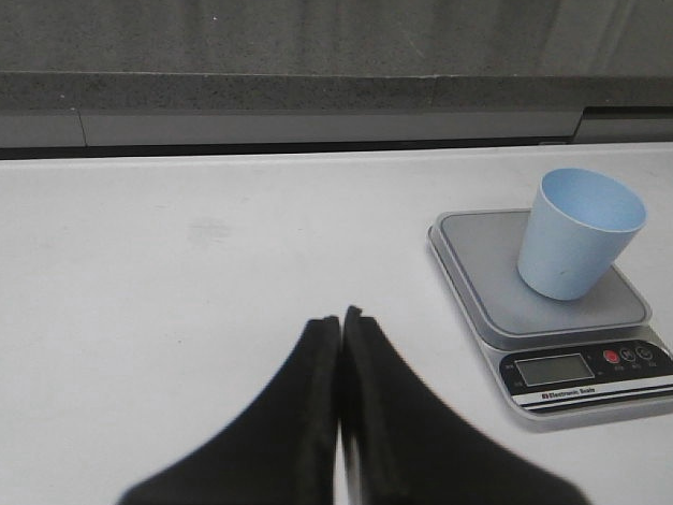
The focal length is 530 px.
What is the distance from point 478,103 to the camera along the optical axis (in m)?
0.572

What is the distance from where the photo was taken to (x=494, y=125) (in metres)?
0.622

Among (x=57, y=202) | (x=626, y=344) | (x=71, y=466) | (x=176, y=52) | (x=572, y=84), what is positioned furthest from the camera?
(x=572, y=84)

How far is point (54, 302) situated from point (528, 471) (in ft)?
1.370

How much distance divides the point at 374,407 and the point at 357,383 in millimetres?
12

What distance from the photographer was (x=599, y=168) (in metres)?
0.628

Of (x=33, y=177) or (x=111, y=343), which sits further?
(x=33, y=177)

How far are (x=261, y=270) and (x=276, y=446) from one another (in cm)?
39.1

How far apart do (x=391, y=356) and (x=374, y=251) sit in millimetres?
391

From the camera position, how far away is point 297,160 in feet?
1.898

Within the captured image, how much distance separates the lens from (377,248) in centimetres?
48.8

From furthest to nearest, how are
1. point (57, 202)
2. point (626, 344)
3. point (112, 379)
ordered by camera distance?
point (57, 202) → point (626, 344) → point (112, 379)

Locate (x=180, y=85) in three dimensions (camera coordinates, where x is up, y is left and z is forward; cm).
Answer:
(16.0, 14.9, 50.5)

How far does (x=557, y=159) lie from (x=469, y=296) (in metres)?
0.310

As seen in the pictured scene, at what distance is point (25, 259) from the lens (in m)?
0.434

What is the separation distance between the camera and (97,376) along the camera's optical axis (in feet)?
1.194

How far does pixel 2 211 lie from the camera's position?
47.2cm

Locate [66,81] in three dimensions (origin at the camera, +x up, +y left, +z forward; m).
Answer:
(0.156, 0.246, 0.483)

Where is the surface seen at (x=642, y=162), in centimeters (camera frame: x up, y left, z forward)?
(11.0, -37.6, 65.1)

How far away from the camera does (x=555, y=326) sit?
0.398m

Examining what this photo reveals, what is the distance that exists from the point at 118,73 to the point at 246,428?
495mm

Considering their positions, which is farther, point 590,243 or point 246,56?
point 246,56

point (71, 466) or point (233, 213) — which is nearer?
point (71, 466)
